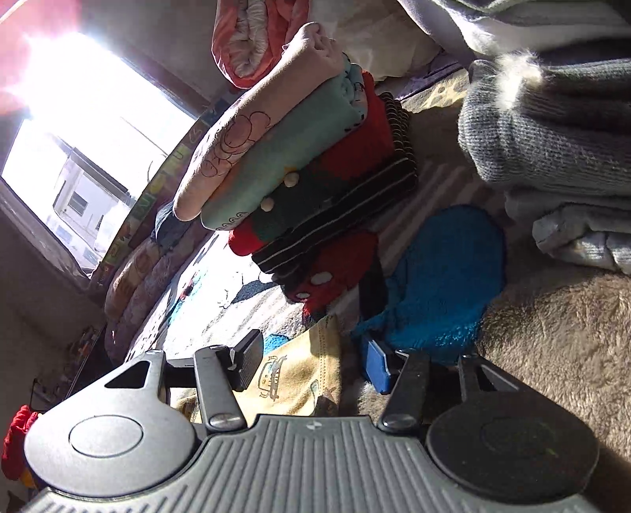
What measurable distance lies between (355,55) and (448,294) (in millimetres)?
421

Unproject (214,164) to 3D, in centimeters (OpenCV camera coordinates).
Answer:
(-7.7, -8.1, 21.5)

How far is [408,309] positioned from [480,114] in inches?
3.65

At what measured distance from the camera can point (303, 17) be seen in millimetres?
426

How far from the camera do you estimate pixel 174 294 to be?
791mm

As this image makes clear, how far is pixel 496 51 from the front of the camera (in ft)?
0.302

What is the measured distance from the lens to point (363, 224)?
0.701ft

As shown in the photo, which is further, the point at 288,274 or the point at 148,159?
the point at 148,159

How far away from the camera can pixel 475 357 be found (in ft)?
0.258

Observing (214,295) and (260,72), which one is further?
(260,72)

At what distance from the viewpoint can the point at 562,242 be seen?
0.264ft

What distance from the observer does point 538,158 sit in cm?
6.7

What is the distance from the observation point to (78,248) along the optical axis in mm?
1478

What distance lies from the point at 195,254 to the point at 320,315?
0.880 m

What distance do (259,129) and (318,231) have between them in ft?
0.291

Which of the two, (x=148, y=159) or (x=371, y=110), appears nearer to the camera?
(x=371, y=110)

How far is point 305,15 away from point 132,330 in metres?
1.446

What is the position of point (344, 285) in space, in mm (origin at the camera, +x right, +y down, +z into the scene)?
(20, 12, 183)

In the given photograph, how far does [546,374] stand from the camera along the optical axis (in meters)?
0.071

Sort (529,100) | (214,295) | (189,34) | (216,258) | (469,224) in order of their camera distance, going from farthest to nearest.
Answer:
(189,34) > (216,258) > (214,295) > (469,224) > (529,100)

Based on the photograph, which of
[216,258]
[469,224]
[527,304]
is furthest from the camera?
[216,258]

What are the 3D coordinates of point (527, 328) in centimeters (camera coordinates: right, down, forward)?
(8.0, 2.3, 8.6)

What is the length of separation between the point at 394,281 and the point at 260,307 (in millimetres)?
134
